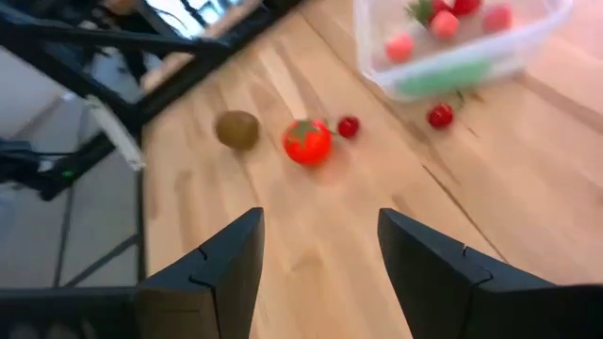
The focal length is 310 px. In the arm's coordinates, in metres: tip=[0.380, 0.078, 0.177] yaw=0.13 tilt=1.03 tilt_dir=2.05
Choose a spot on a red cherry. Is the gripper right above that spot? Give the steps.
Red cherry: pixel (440, 117)
Going straight down, the gripper lands at: (429, 302)
Gap right in the image ≈ 0.048 m
Gap up in the image ≈ 0.162 m
Image right, in the arm's axes = (cos(yaw), sin(yaw)) = (cos(0.13), sin(0.13)) = (0.992, 0.130)
Image up, in the arm's axes = (-sin(yaw), cos(yaw)) = (-0.130, 0.992)
Move = gap right × image right + gap up × image up = 0.048 × (0.992, 0.130) + 0.162 × (-0.130, 0.992) = (0.027, 0.167) m
Target = tip + move = (0.380, 0.078) + (0.027, 0.167) = (0.407, 0.245) m
Distance to move = √(0.027² + 0.167²) = 0.169 m
Lined up (within 0.02 m)? 0.169 ≥ 0.02, so no
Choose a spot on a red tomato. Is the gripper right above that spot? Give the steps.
Red tomato: pixel (306, 137)
Going straight down, the gripper lands at: (429, 302)
Gap right in the image ≈ -0.082 m
Gap up in the image ≈ 0.163 m
Image right, in the arm's axes = (cos(yaw), sin(yaw)) = (cos(0.13), sin(0.13)) = (0.992, 0.130)
Image up, in the arm's axes = (-sin(yaw), cos(yaw)) = (-0.130, 0.992)
Move = gap right × image right + gap up × image up = -0.082 × (0.992, 0.130) + 0.163 × (-0.130, 0.992) = (-0.103, 0.151) m
Target = tip + move = (0.380, 0.078) + (-0.103, 0.151) = (0.277, 0.229) m
Distance to move = √((-0.103)² + 0.151²) = 0.183 m
Lined up (within 0.02 m)? 0.183 ≥ 0.02, so no
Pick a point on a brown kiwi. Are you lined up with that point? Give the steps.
Brown kiwi: pixel (237, 123)
Going straight down, the gripper lands at: (429, 302)
Gap right in the image ≈ -0.187 m
Gap up in the image ≈ 0.230 m
Image right, in the arm's axes = (cos(yaw), sin(yaw)) = (cos(0.13), sin(0.13)) = (0.992, 0.130)
Image up, in the arm's axes = (-sin(yaw), cos(yaw)) = (-0.130, 0.992)
Move = gap right × image right + gap up × image up = -0.187 × (0.992, 0.130) + 0.230 × (-0.130, 0.992) = (-0.215, 0.204) m
Target = tip + move = (0.380, 0.078) + (-0.215, 0.204) = (0.165, 0.282) m
Distance to move = √((-0.215)² + 0.204²) = 0.296 m
Lined up (within 0.02 m)? 0.296 ≥ 0.02, so no
